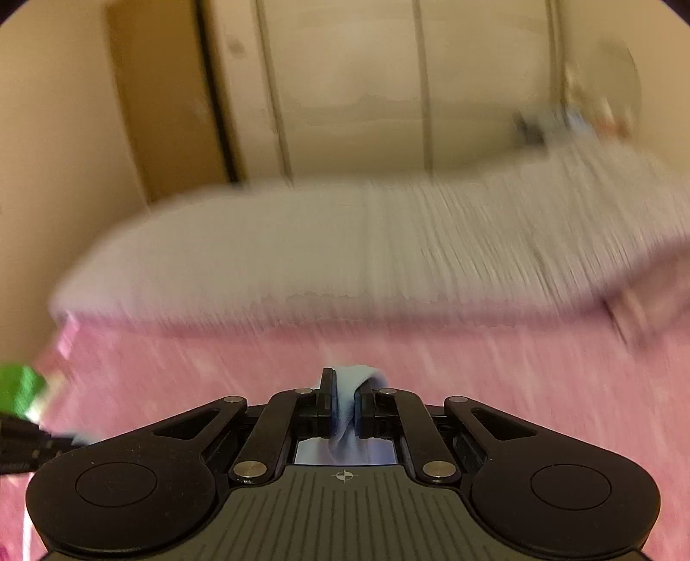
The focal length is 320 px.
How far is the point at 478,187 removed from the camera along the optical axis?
2.735ft

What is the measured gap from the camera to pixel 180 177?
1628mm

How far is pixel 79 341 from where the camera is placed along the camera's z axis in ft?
2.325

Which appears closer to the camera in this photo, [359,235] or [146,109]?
[359,235]

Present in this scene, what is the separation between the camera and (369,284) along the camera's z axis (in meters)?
0.591

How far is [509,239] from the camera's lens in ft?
2.048

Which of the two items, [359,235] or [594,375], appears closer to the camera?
[594,375]

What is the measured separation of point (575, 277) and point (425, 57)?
137.6 cm

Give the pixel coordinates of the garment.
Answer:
(365, 374)

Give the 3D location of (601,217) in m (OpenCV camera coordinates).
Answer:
(0.587, -0.173, 0.513)

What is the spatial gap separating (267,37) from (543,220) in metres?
1.542

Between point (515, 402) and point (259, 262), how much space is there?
22.92 inches

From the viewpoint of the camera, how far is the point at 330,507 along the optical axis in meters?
0.047

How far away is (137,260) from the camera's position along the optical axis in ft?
2.508

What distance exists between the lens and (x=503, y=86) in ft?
4.083

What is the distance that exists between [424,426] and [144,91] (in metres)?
2.047

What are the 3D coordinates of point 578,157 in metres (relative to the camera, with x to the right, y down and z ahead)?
(0.726, -0.417, 0.691)
